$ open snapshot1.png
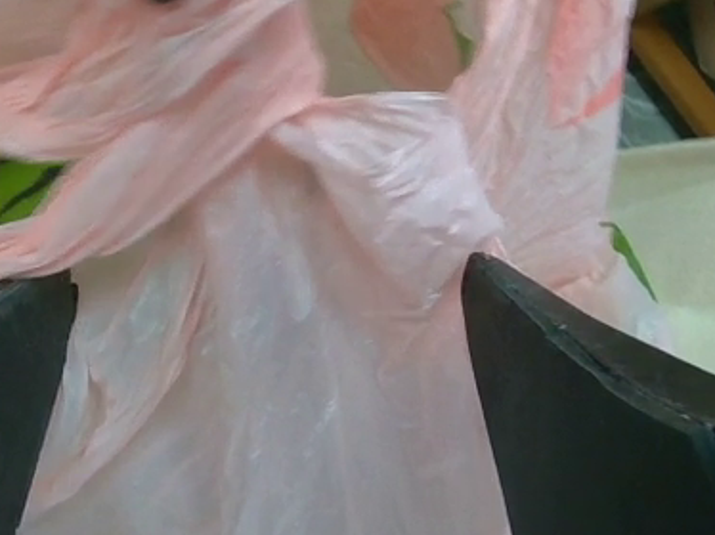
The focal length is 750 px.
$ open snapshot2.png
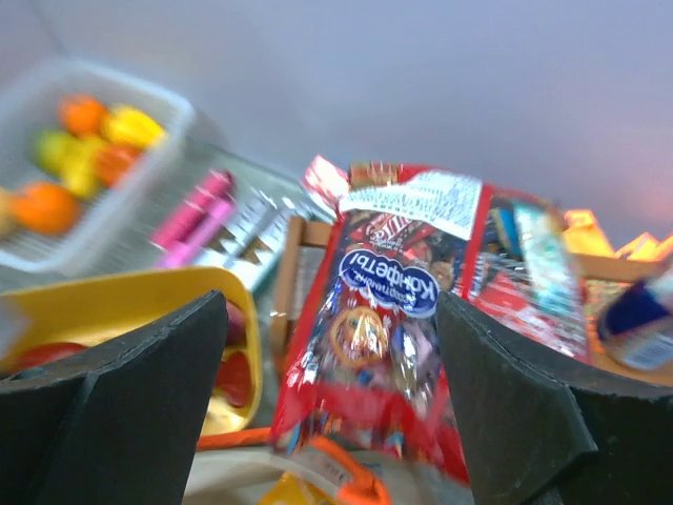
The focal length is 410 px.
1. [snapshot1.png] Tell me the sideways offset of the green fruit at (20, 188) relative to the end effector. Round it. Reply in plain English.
4 centimetres to the left.
